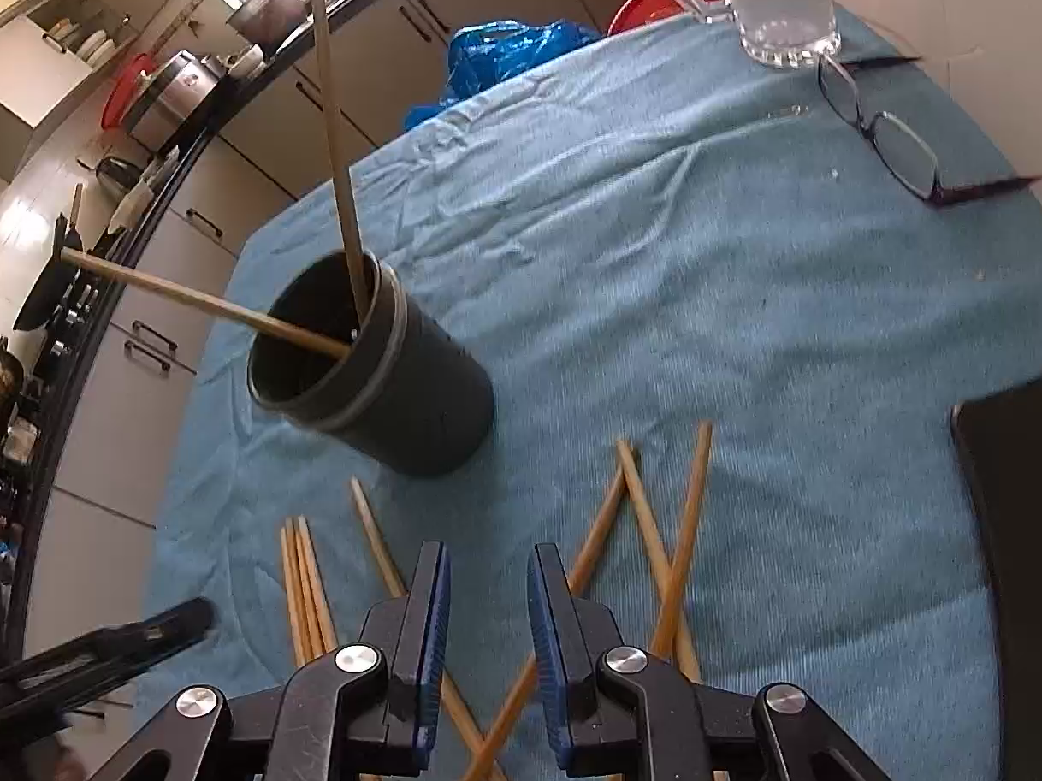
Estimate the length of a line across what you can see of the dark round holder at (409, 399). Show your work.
True size ≈ 12.6 cm
Edges: (270, 308), (493, 419)
Size in the image = sqrt((493 - 270)^2 + (419 - 308)^2) = 249 px
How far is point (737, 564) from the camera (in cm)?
18.0
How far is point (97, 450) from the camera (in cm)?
86.9
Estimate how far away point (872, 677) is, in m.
0.132
